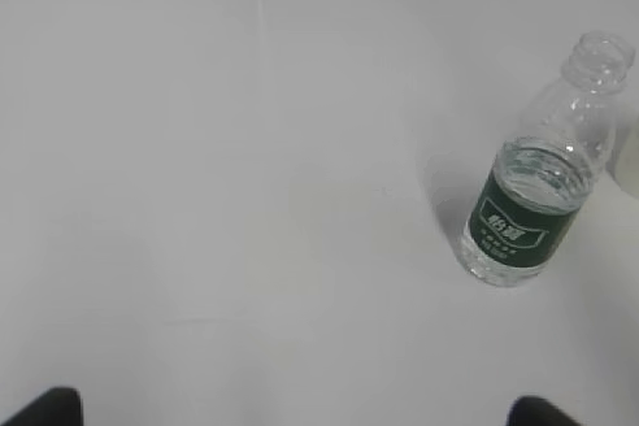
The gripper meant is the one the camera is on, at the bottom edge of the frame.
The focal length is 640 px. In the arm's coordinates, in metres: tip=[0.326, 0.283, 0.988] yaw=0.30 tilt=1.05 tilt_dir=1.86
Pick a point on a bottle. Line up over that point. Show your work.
Bottle: pixel (529, 183)
Going straight down, the gripper lands: below the picture
Offset right in the picture ≈ 0.139 m
Offset up in the picture ≈ 0.217 m
Picture right, in the arm's axes = (cos(yaw), sin(yaw)) = (cos(0.30), sin(0.30)) = (0.955, 0.296)
Picture up, in the arm's axes = (-sin(yaw), cos(yaw)) = (-0.296, 0.955)
Move = offset right · picture right + offset up · picture up = 0.139 · (0.955, 0.296) + 0.217 · (-0.296, 0.955) = (0.069, 0.248) m
New position = tip + move = (0.326, 0.283) + (0.069, 0.248) = (0.395, 0.531) m
Distance to move = √(0.069² + 0.248²) = 0.257 m
Lined up before moving (within 0.02 m)? 0.257 ≥ 0.02, so no
